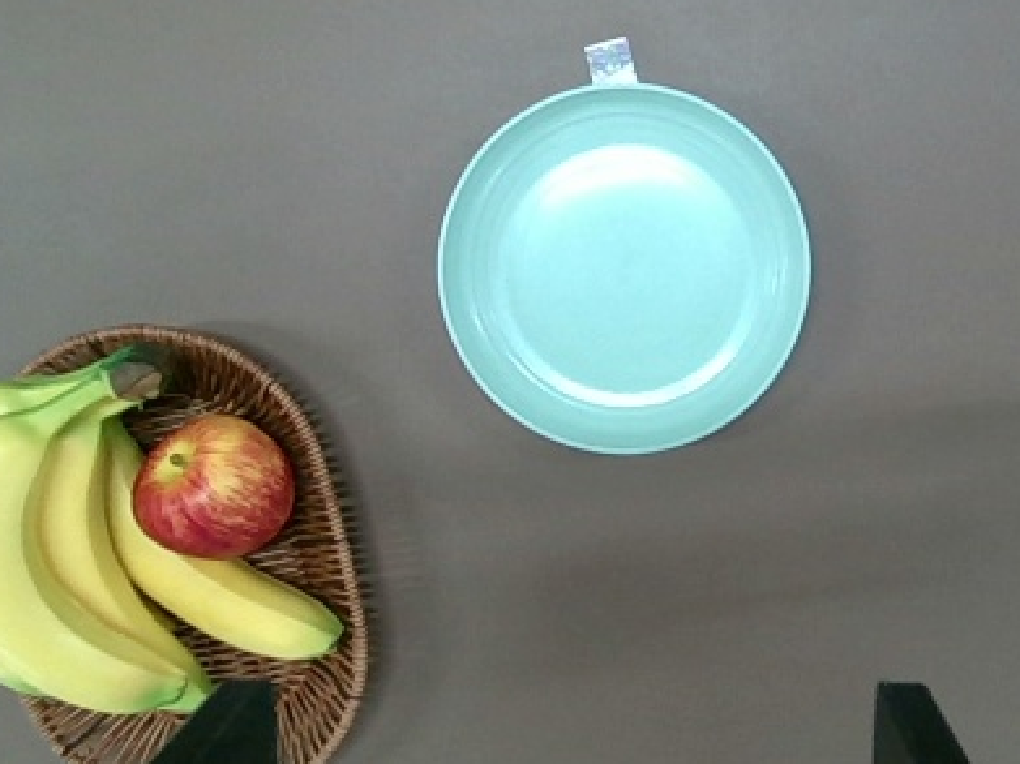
Q: Measured side to side, is the pale mint-green plate located at (624, 264) larger than 10 cm? Answer yes or no.
A: yes
Q: What's the distance to the pale mint-green plate located at (624, 264) from the camera position?
A: 55.4 cm
Q: Please give distance of the brown wicker basket located at (220, 376) from the pale mint-green plate located at (624, 264).
A: 22.9 cm
